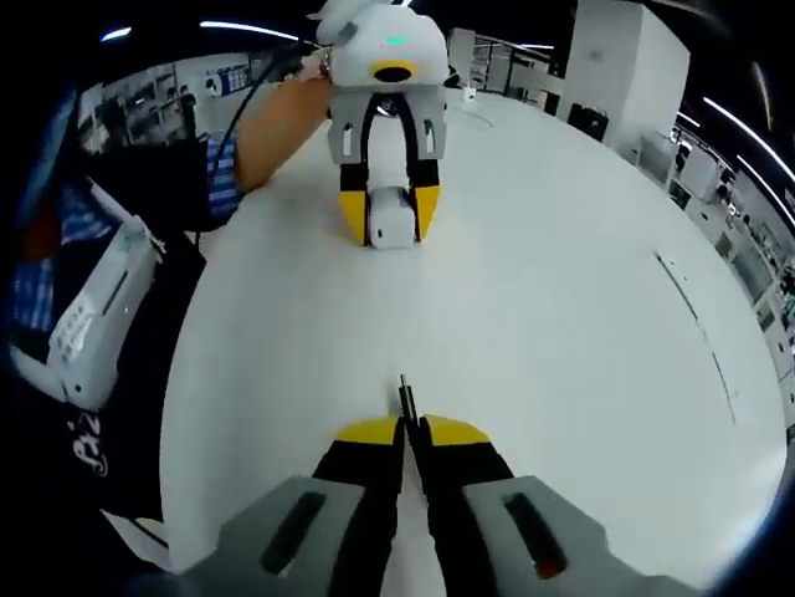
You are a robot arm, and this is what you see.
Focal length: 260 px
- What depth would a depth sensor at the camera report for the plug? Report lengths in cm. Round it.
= 13
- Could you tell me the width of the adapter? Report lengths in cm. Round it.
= 4
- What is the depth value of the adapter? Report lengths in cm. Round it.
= 20
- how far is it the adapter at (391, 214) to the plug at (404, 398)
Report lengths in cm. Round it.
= 14
